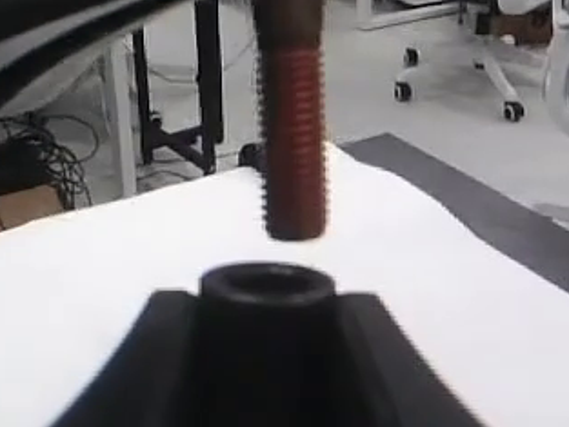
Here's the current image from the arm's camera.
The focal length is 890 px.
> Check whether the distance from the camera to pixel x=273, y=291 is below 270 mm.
yes
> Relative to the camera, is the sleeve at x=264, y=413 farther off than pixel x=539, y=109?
no
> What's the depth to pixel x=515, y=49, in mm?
3158 mm
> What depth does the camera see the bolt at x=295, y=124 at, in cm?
11.3 cm
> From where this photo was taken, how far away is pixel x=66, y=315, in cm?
61.2 cm
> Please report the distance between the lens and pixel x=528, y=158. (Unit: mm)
2572 mm
